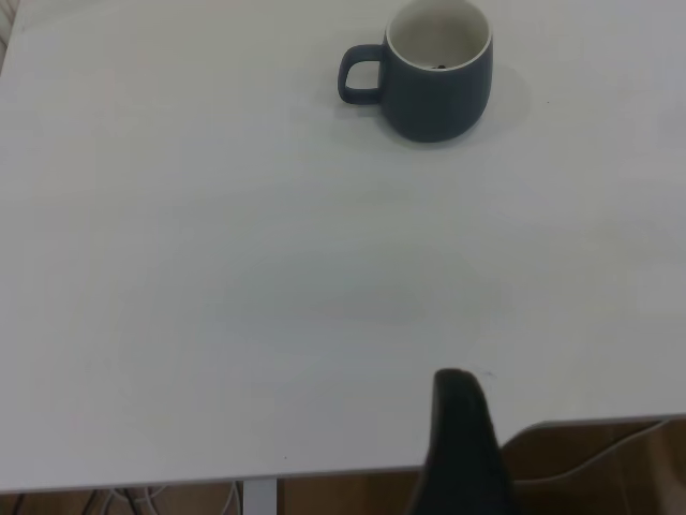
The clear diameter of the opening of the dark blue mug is 7.2 centimetres.
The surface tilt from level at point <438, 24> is 88°.
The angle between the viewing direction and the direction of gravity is 28°.
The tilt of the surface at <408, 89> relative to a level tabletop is 89°.
